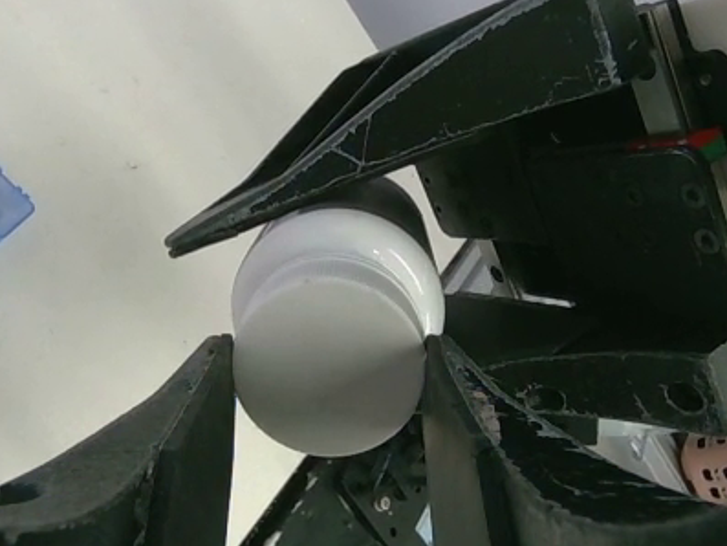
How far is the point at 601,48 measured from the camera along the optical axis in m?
0.125

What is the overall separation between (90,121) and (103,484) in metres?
0.376

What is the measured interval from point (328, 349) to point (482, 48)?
0.066 metres

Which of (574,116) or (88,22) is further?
(88,22)

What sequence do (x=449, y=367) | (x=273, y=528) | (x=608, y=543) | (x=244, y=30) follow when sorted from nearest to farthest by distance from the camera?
(x=608, y=543) → (x=273, y=528) → (x=449, y=367) → (x=244, y=30)

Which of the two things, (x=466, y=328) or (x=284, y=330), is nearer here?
(x=284, y=330)

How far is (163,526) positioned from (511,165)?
0.504 ft

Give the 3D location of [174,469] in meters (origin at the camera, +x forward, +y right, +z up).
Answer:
(0.081, -0.022, -0.022)

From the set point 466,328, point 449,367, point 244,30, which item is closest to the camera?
point 449,367

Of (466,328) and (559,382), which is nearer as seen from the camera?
(559,382)

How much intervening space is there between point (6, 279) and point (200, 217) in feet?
0.694

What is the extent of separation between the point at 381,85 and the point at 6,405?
0.249m

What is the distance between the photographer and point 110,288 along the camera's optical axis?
1.271 feet

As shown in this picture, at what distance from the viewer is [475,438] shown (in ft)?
0.301

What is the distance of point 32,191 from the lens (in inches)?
14.59

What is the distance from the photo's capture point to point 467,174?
19.8 cm

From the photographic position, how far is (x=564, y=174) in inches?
6.47

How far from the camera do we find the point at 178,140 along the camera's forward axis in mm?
454

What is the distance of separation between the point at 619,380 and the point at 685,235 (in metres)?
0.035

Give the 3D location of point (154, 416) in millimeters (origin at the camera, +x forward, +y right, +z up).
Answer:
(102, -30, -21)

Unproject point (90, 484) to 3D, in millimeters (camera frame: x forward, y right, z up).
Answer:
(75, -29, -22)

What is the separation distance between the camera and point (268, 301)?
5.31 inches

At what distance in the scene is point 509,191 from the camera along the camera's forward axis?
186mm
